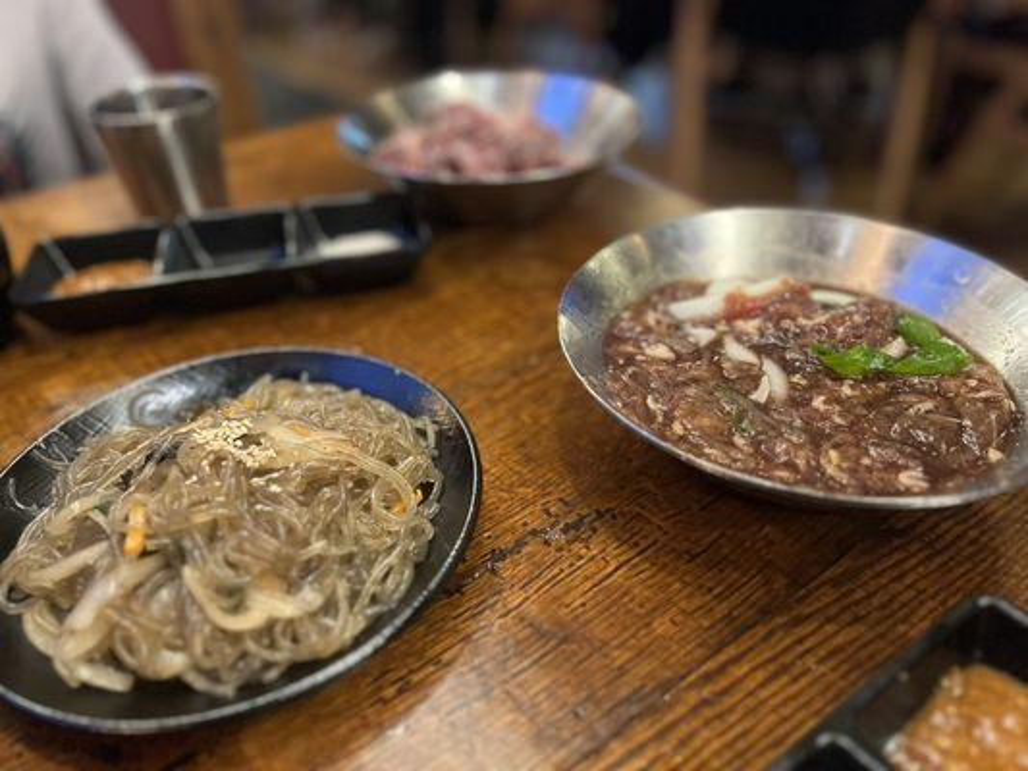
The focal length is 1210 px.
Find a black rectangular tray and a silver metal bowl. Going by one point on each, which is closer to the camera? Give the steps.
Black rectangular tray: pixel (230, 259), depth ≈ 66.8 cm
Silver metal bowl: pixel (508, 93), depth ≈ 78.2 cm
Depths: 66.8 < 78.2
Closer to the camera: black rectangular tray
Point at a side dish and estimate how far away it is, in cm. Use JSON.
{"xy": [809, 386], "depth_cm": 49.8}
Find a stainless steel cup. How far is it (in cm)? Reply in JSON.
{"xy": [164, 143], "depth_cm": 67.3}
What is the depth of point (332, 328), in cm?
61.5
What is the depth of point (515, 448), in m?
0.529
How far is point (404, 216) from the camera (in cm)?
67.3
